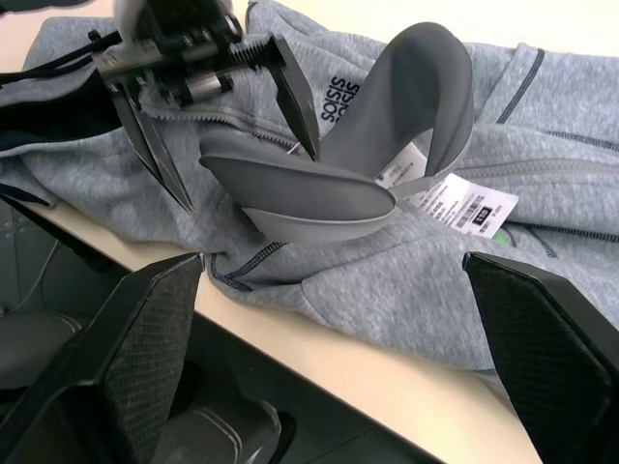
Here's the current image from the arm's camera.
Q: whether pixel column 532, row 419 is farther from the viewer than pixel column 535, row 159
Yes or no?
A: no
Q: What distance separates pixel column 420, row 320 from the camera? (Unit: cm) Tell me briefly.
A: 21.3 cm, roughly.
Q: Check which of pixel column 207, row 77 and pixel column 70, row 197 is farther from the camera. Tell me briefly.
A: Looks like pixel column 70, row 197.
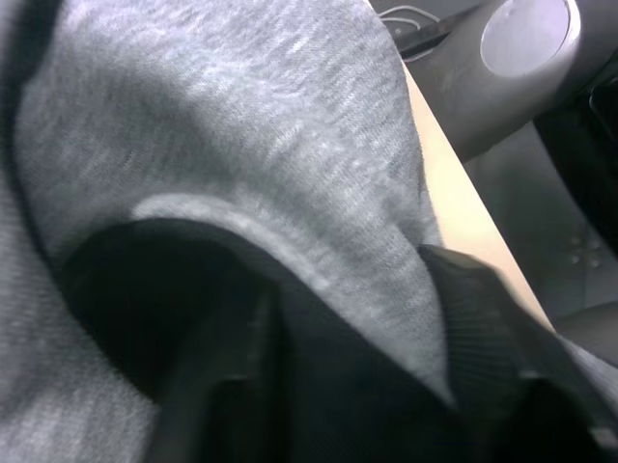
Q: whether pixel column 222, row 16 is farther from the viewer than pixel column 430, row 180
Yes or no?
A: no
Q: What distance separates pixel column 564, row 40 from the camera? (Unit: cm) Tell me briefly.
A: 22.4 cm, roughly.
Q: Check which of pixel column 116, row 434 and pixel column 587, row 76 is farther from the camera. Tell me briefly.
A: Looks like pixel column 587, row 76.
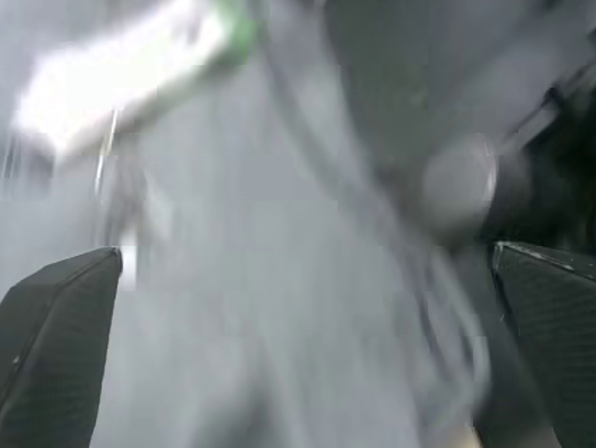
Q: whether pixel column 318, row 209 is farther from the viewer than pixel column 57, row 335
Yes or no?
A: yes
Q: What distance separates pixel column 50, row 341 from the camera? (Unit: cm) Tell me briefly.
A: 6.8 cm, roughly.
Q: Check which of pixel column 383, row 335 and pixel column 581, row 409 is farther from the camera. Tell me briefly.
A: Looks like pixel column 383, row 335.
